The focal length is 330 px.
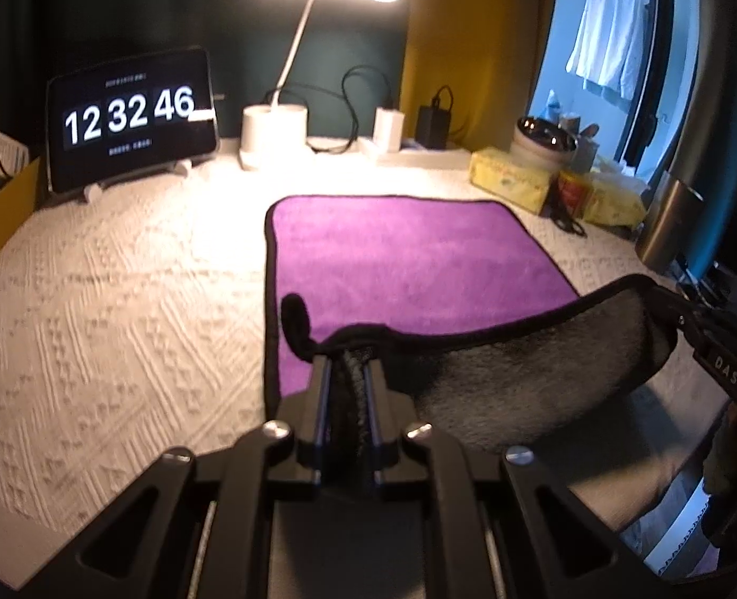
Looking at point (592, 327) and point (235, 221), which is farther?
point (235, 221)

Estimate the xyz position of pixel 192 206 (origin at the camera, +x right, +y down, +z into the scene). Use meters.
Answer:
(-0.186, -0.098, 0.300)

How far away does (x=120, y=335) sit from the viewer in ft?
0.571

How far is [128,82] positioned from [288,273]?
14.68 inches

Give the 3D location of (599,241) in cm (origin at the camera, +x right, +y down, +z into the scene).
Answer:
(35.4, -8.2, 39.8)

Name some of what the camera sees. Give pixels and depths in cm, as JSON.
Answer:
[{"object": "lit desk lamp", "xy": [274, 131], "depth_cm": 38.5}, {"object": "purple towel", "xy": [409, 257], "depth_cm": 28.3}, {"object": "tablet clock", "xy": [131, 119], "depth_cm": 29.2}]

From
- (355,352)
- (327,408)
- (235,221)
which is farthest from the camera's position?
(235,221)

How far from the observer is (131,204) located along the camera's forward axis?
0.286 m

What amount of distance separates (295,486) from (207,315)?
170 mm

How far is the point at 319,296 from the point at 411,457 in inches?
6.59

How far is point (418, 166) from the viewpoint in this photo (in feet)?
1.535

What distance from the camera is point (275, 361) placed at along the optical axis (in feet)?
0.610

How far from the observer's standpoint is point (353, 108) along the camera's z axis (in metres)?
0.452

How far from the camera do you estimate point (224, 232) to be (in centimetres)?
27.6

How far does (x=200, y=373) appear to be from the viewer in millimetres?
172

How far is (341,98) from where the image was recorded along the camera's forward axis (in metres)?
0.434

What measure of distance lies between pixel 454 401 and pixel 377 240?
0.593 feet
